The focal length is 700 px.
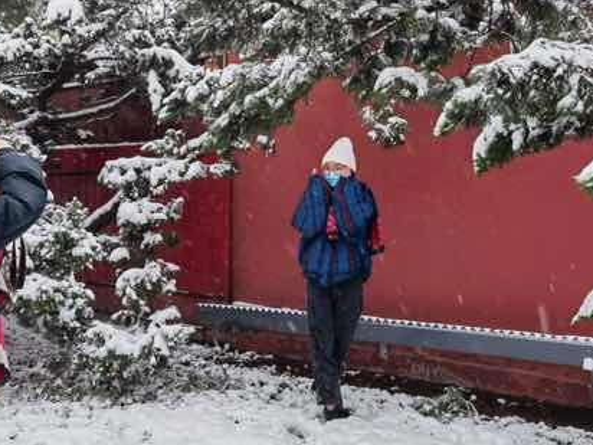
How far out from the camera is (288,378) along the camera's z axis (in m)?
6.64

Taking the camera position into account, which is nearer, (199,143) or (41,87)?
(199,143)

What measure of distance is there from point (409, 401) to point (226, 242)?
10.3 feet

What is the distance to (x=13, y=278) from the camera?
2787 mm

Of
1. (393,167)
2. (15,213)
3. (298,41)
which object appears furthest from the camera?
(393,167)

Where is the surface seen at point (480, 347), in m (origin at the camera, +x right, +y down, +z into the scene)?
(1.56, 1.06, 6.05)

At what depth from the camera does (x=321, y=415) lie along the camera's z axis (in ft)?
17.3

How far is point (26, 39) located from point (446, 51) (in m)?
4.48

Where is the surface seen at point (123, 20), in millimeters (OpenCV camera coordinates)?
(-1746, -2027, 6854)

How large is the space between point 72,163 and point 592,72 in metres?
8.00

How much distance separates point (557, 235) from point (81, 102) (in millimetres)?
6701

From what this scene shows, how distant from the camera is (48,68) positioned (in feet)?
24.3

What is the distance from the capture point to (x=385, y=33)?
4.29 m

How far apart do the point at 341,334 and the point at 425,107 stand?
245 cm

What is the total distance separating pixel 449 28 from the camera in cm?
420

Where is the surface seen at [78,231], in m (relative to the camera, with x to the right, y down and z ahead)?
(-1.88, 0.07, 5.96)

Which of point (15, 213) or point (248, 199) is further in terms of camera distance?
point (248, 199)

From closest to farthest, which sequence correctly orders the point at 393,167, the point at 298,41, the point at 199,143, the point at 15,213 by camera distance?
the point at 15,213 → the point at 298,41 → the point at 199,143 → the point at 393,167

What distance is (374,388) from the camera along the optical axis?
20.8 feet

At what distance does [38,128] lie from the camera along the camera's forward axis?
313 inches

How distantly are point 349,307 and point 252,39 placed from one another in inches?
82.1

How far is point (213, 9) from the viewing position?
4.27m

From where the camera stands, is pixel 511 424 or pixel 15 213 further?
pixel 511 424
